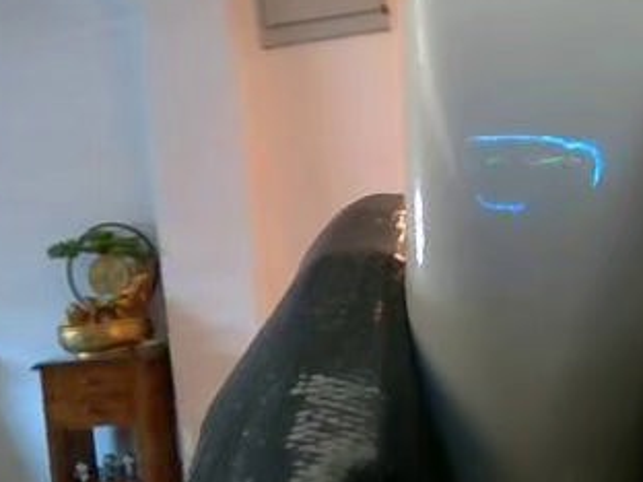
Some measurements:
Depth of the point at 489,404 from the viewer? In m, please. 0.062 m
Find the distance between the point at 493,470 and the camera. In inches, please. 2.5 in
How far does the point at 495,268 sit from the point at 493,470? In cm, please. 1.6 cm
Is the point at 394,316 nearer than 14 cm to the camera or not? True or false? true
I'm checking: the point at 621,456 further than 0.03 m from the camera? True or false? true
